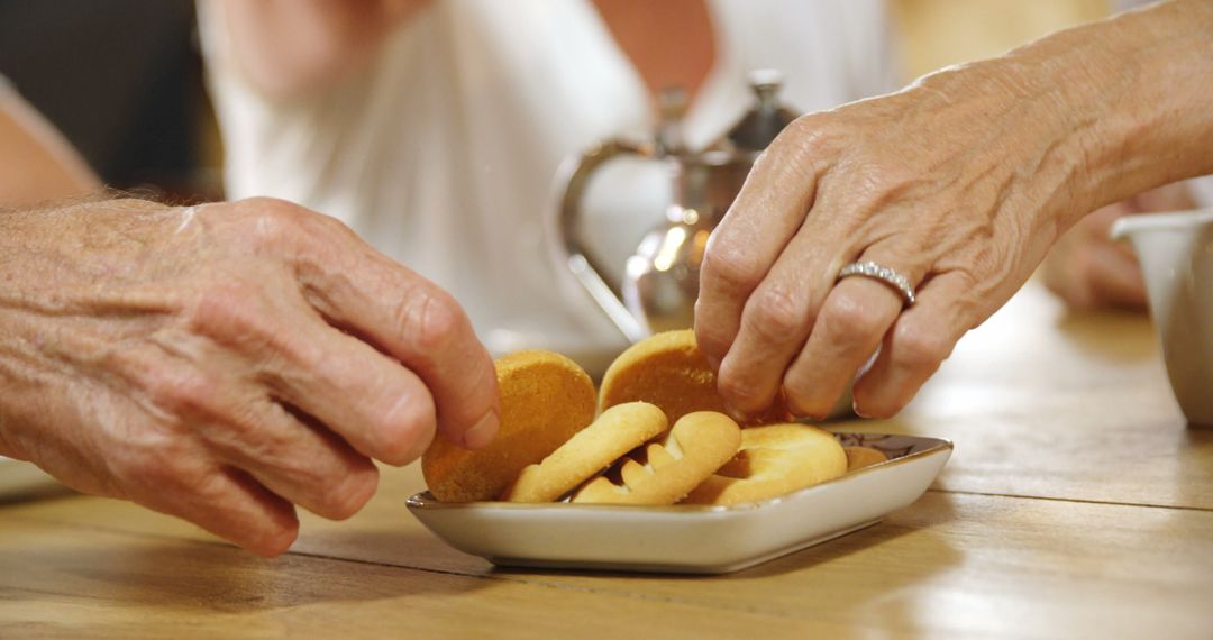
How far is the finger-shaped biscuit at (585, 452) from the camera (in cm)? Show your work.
Edges: (506, 501), (655, 406)
Real span ≈ 5.1 cm
Span in pixels = √((655 - 506)² + (501 - 406)²) = 177 px
Focal length ≈ 2400 px
Depth = focal length · real span / span in pixels = 2400 · 5.1 / 177 = 69.2 cm
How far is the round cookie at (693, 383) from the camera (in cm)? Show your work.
Edges: (598, 407), (789, 416)
Real span ≈ 6.2 cm
Span in pixels = √((789 - 598)² + (416 - 407)²) = 191 px
Depth = focal length · real span / span in pixels = 2400 · 6.2 / 191 = 77.9 cm
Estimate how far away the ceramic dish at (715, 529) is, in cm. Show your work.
Edges: (420, 523), (955, 447)
Real span ≈ 15.2 cm
Span in pixels = √((955 - 420)² + (523 - 447)²) = 540 px
Depth = focal length · real span / span in pixels = 2400 · 15.2 / 540 = 67.6 cm
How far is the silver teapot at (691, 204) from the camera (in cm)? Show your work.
Edges: (767, 68), (629, 342)
Real span ≈ 12.2 cm
Span in pixels = √((767 - 629)² + (342 - 68)²) = 307 px
Depth = focal length · real span / span in pixels = 2400 · 12.2 / 307 = 95.4 cm
